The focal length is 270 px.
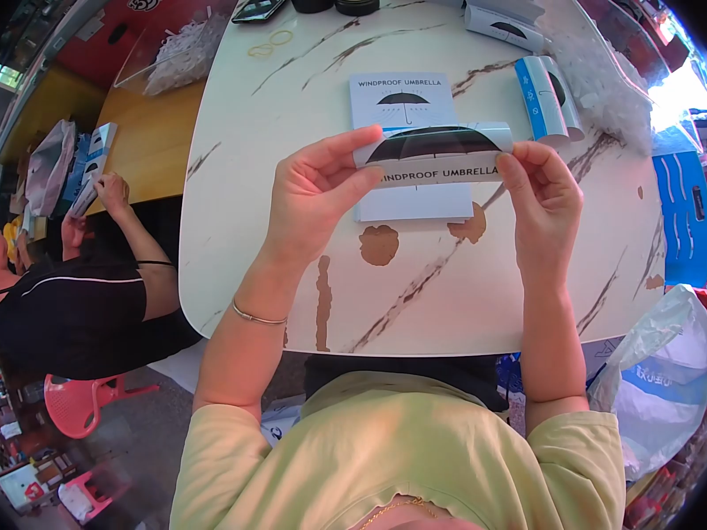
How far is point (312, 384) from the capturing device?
45.9cm

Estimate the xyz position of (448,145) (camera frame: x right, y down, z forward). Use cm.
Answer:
(6.8, -8.5, 17.2)

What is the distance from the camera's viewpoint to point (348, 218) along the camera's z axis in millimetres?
283

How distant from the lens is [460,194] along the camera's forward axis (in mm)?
263

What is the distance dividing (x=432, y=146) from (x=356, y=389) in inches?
12.75

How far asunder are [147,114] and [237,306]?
0.693 meters

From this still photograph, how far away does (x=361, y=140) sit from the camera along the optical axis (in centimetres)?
18.4

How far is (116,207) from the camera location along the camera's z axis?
0.408 m

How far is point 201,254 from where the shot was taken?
299 mm

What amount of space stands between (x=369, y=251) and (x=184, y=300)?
9.61 inches

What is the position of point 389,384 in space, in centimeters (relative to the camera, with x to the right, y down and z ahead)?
(5.0, 16.5, 34.8)

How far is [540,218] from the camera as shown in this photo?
0.520ft

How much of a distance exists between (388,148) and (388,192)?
0.273ft

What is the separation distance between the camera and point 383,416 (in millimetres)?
229

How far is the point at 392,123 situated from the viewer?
0.271m

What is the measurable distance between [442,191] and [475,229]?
55 millimetres

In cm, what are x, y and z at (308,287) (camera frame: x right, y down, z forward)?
(-4.8, 2.4, 28.8)
